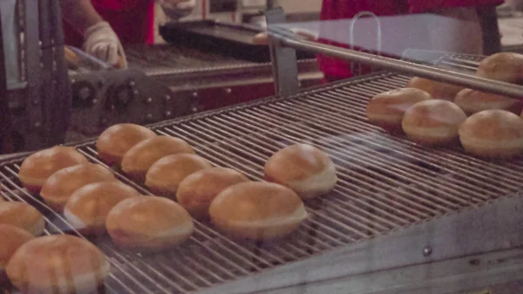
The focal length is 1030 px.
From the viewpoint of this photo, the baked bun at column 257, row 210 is 1.10 m away.
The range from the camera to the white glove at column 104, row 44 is 1.91 m.
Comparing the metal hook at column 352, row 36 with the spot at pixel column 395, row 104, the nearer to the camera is the spot at pixel column 395, row 104.
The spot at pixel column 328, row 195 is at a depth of 1.18 m.
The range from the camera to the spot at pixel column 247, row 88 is 1.94 m.
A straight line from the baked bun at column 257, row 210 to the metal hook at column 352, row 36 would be 0.67 m long.
